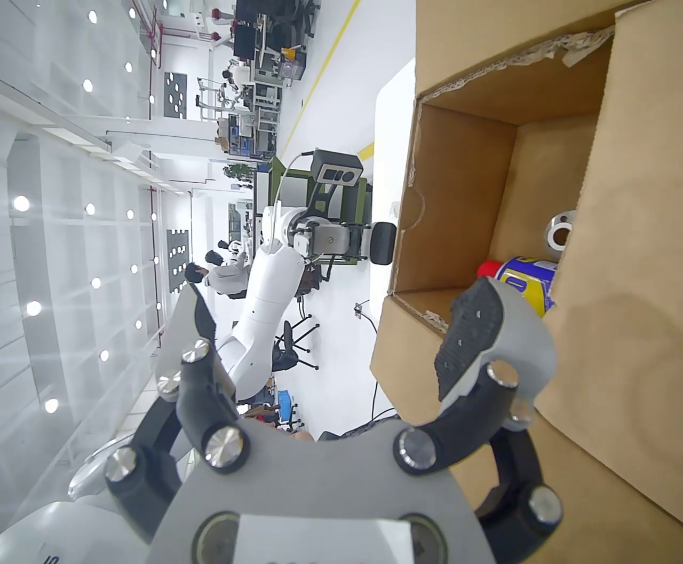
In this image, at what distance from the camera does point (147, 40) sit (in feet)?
15.692

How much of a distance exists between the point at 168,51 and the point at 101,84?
2120 millimetres

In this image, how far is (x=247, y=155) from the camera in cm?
521.9

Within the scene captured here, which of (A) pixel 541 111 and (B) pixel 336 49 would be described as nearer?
(A) pixel 541 111

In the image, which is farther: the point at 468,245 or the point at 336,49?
the point at 336,49

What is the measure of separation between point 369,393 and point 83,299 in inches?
188.00

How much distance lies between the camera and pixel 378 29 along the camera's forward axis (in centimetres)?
188.2

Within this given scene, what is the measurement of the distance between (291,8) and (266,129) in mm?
2124

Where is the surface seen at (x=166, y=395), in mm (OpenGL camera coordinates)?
(-51, -37, -77)

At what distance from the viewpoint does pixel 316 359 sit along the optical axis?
3389mm

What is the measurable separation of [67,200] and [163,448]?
5.498 m

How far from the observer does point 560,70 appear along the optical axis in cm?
15.5

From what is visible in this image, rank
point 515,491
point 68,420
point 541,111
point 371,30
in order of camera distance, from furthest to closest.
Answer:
point 68,420, point 371,30, point 541,111, point 515,491

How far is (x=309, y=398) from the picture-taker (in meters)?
3.595

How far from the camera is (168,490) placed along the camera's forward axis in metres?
0.062

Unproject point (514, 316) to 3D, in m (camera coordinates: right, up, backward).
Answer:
(0.056, -0.012, -0.076)

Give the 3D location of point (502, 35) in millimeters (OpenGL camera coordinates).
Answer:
(116, 163, -153)

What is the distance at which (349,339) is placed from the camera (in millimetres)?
2450

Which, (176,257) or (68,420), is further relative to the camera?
(176,257)

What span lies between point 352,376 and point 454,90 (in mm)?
2408

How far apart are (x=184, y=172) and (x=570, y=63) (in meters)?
6.952

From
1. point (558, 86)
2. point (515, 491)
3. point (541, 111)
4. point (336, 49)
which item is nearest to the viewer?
point (515, 491)

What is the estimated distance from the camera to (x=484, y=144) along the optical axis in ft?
0.940
